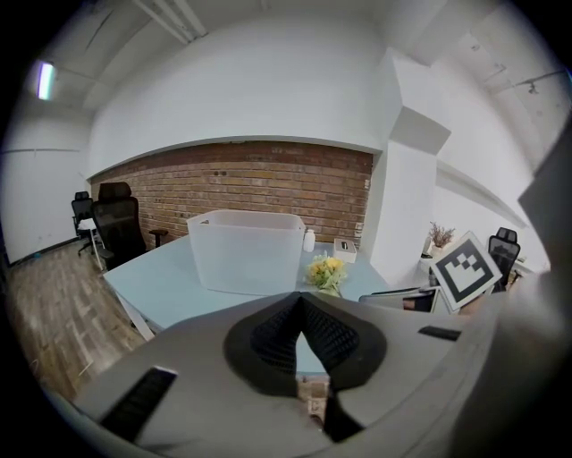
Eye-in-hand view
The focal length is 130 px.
what depth is the point at (180,310) at -> about 274 mm
Of the two, the point at (216,181) and the flowers @ (325,272), which is closest to the camera? -> the flowers @ (325,272)
how far the point at (382,162) from the flowers @ (325,272) -> about 727 mm
Please compute the straight-line distance between the point at (248,117) and the point at (228,162). -> about 340 mm
